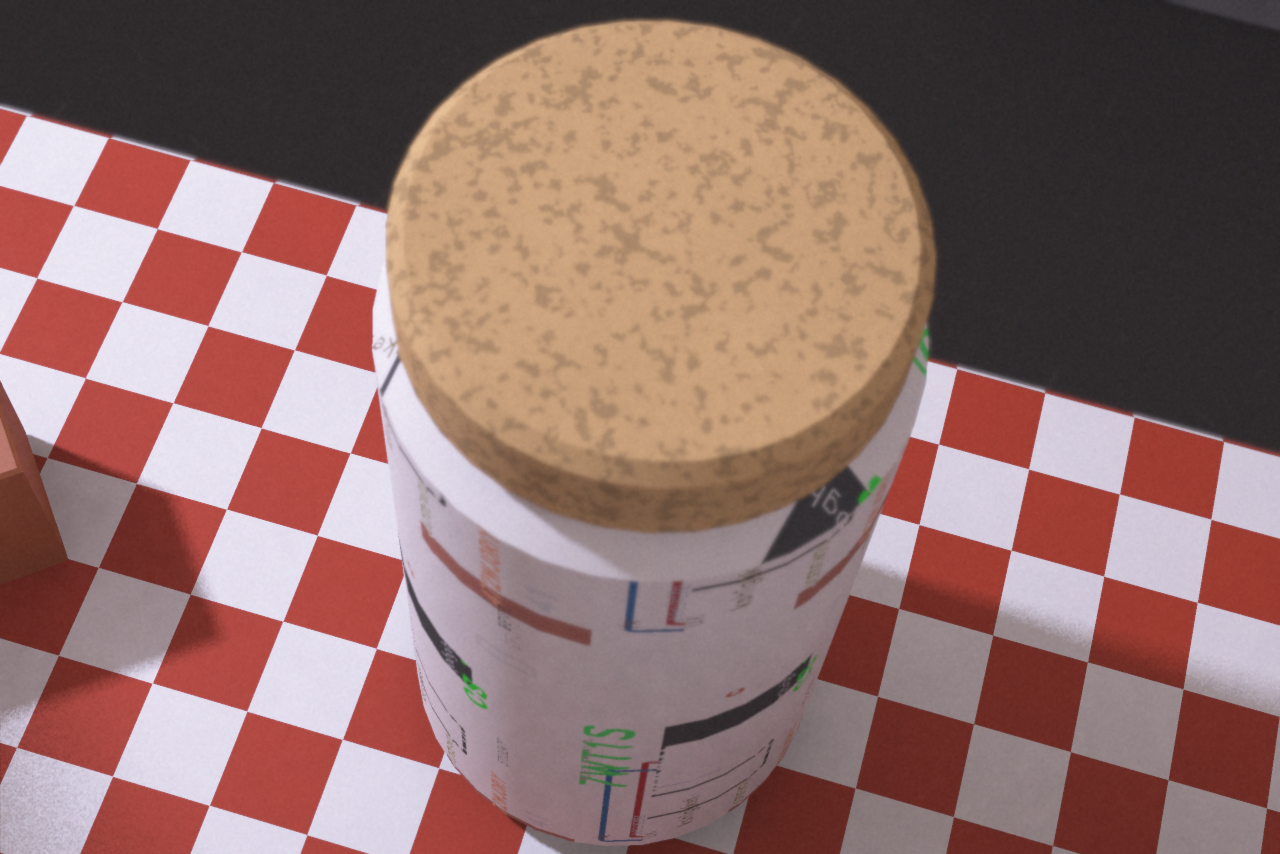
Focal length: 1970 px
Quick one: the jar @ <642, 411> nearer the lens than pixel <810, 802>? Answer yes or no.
yes
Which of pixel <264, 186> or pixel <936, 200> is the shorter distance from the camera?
pixel <264, 186>
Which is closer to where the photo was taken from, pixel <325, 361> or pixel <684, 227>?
pixel <684, 227>
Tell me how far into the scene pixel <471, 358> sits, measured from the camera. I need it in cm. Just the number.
19.9
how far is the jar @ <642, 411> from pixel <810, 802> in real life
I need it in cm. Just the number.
13.6
